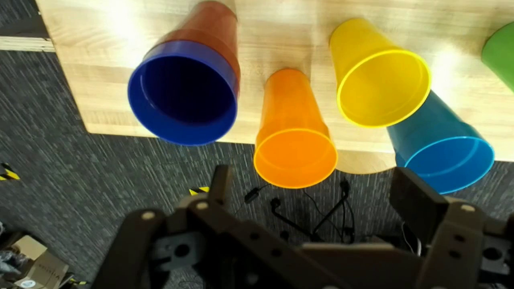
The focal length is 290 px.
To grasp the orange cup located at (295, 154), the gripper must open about 3 inches.
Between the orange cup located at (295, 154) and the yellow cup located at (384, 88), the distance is 5 inches.
